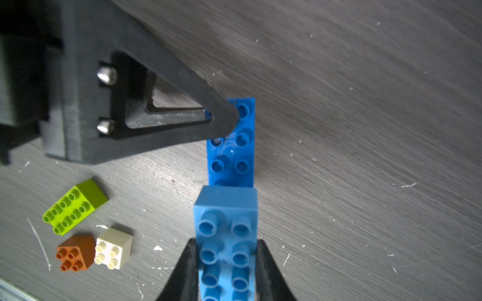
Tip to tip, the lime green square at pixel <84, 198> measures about 6.6 centimetres.
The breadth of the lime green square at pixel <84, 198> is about 3.1 centimetres.
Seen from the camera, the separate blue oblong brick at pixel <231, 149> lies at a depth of 10.3 centimetres.
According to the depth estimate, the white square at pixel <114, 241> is 19.2 centimetres from the camera.
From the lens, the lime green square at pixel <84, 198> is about 18.0 centimetres away.
